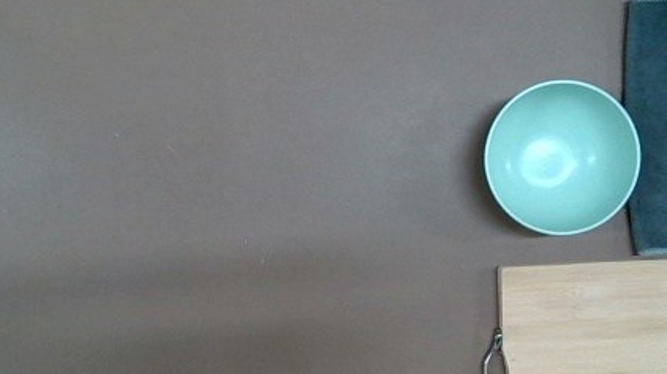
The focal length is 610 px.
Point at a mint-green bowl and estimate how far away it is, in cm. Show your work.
Pixel: (561, 145)
Edges: (486, 157), (639, 157)
Size in pixels = 639 - 486 = 153 px
Actual size ~ 13.0 cm
Depth = focal length * actual size / size in pixels = 610 * 13.0 / 153 = 51.8 cm
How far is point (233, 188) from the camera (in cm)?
58.6
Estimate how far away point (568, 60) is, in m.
0.57
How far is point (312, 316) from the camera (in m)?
0.59
